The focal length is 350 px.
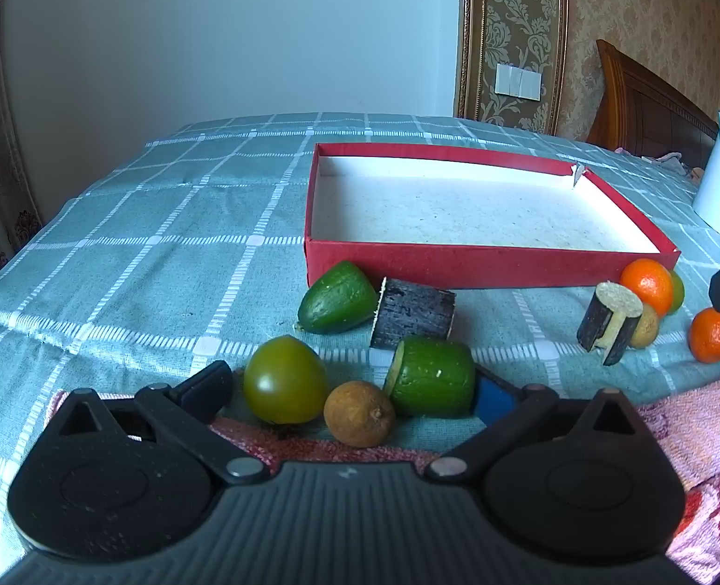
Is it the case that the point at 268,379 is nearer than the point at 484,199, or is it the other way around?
the point at 268,379

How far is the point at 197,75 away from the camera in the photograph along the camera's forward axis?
647 millimetres

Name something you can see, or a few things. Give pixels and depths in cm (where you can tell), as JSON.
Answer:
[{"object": "green tomato", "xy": [285, 381], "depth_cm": 12.0}, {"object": "pink towel", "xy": [684, 435]}, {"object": "shallow red box", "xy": [488, 264], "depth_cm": 18.9}, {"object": "brown round fruit", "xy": [360, 414], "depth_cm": 11.4}]

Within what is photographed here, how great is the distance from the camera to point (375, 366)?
0.163m

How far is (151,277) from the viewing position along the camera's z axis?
20.8cm

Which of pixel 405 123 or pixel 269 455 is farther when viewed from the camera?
pixel 405 123

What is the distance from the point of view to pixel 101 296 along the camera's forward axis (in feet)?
0.616

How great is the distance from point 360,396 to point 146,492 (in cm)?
8.1

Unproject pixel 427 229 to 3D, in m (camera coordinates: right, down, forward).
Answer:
(0.051, -0.047, 0.257)

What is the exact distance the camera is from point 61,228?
266mm

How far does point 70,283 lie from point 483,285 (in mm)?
297

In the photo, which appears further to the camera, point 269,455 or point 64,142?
point 64,142

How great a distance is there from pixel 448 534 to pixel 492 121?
40.20 inches

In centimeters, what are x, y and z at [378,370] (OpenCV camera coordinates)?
(0.9, 3.7, 16.1)

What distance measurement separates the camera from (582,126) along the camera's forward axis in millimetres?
977

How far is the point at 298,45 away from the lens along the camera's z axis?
26.30 inches

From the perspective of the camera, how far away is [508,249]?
0.595 feet

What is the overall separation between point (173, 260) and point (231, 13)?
73.6 centimetres
